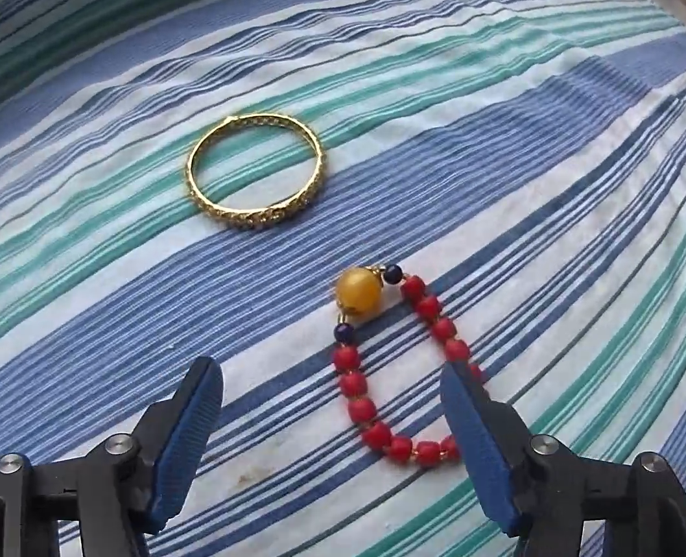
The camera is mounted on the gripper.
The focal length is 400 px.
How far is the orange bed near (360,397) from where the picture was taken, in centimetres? orange bed not found
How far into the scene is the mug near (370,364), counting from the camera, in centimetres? no mug visible
the depth at the striped bed near (623,222), in centimetres? about 18.3 centimetres
